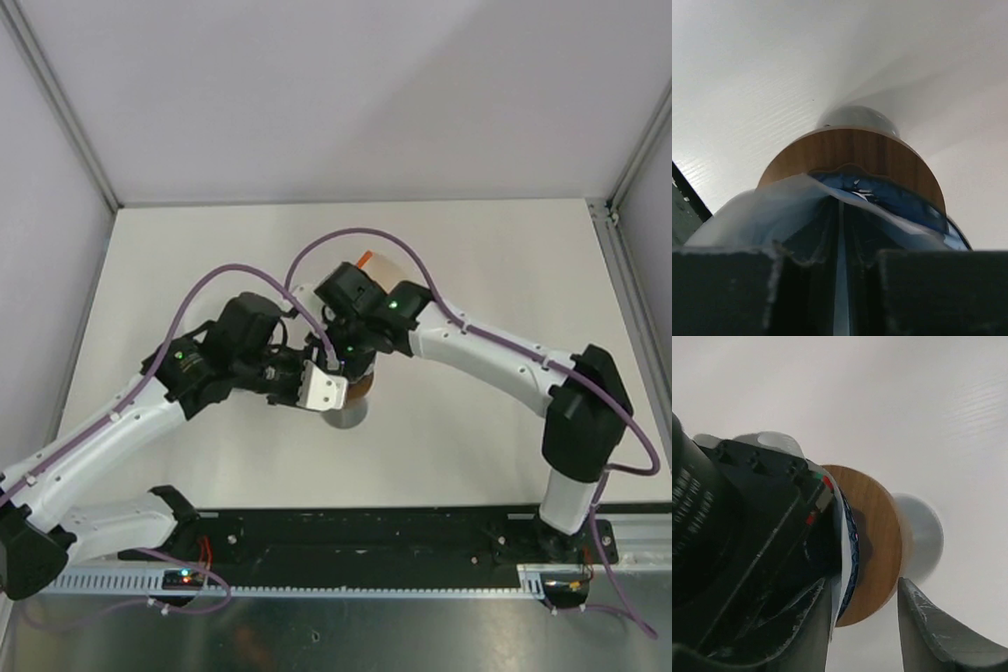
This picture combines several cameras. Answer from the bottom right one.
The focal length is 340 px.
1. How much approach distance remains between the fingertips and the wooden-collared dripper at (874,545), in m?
0.04 metres.
